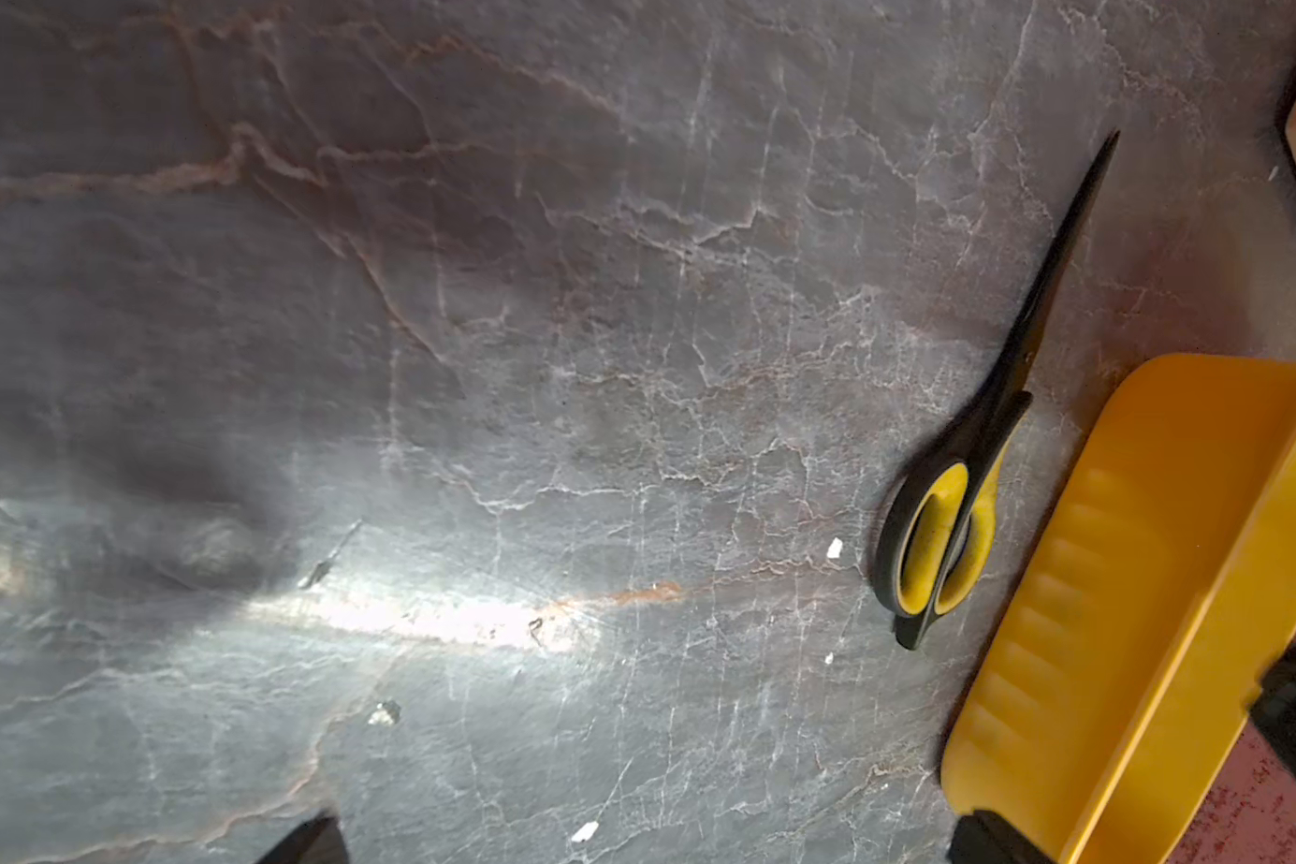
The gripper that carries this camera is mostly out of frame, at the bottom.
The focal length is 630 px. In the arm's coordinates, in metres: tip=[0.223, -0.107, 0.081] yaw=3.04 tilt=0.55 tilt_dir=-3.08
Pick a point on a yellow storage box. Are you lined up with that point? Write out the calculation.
Yellow storage box: pixel (1167, 614)
Where the gripper would land: (494, 611)
Offset right in the picture ≈ 0.229 m
Offset up in the picture ≈ -0.043 m
Picture right, in the arm's axes = (cos(yaw), sin(yaw)) = (cos(3.04), sin(3.04)) = (-0.995, 0.101)
Picture up, in the arm's axes = (-sin(yaw), cos(yaw)) = (-0.101, -0.995)
Move = offset right × picture right + offset up × picture up = 0.229 × (-0.995, 0.101) + (-0.043) × (-0.101, -0.995) = (-0.224, 0.066) m
Goal = tip + move = (0.223, -0.107) + (-0.224, 0.066) = (-0.001, -0.041) m
Length of the move = √((-0.224)² + 0.066²) = 0.234 m
Lined up (within 0.02 m)? 0.234 ≥ 0.02, so no
